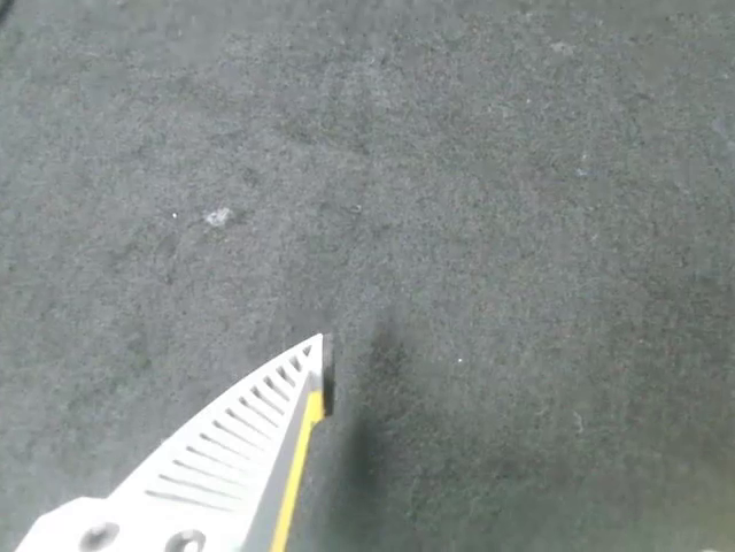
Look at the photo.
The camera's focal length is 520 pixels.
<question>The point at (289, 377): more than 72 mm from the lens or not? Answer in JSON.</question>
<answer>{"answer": true}</answer>
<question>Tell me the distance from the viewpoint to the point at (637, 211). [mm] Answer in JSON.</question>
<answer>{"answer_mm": 156}</answer>
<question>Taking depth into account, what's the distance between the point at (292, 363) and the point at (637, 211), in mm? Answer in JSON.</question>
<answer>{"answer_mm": 113}</answer>
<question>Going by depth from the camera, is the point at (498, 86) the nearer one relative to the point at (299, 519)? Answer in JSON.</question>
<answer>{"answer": false}</answer>
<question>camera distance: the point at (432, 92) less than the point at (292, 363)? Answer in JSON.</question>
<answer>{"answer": false}</answer>
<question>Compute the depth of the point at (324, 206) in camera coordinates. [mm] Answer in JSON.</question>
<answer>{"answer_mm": 160}</answer>
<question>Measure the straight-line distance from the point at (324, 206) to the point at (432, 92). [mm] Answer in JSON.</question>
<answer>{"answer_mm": 53}</answer>
